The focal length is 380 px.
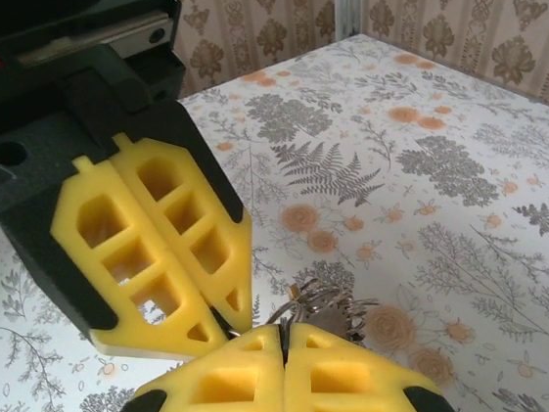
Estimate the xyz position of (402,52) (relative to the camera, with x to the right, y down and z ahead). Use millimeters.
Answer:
(229, -274, 671)

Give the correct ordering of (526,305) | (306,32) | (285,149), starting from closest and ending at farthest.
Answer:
(526,305) < (285,149) < (306,32)

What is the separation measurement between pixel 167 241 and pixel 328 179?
0.365m

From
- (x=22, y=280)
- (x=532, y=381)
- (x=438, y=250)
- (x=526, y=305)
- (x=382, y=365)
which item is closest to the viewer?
(x=382, y=365)

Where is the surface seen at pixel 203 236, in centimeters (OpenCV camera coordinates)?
(-1.9, 0.8, 10.4)

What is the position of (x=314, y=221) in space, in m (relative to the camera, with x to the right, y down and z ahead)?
(0.042, 0.016, 0.402)

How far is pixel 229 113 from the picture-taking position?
588 millimetres

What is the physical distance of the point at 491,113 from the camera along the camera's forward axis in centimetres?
50.6

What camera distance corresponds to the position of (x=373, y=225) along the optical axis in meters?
0.389

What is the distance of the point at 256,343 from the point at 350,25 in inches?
33.49

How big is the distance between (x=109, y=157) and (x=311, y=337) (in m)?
0.063

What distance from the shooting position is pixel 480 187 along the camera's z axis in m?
0.408

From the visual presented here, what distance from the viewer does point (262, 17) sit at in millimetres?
721

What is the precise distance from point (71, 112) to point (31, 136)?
1.1cm

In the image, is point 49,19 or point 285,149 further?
point 285,149

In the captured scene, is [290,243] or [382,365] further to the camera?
[290,243]

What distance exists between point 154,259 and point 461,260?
322 millimetres

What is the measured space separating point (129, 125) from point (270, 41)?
0.732 metres

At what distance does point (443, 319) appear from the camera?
30.8cm

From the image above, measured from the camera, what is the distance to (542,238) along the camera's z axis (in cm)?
35.1

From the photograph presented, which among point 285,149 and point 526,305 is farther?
point 285,149

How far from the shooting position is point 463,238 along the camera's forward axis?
0.363 meters

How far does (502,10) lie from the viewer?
540 mm
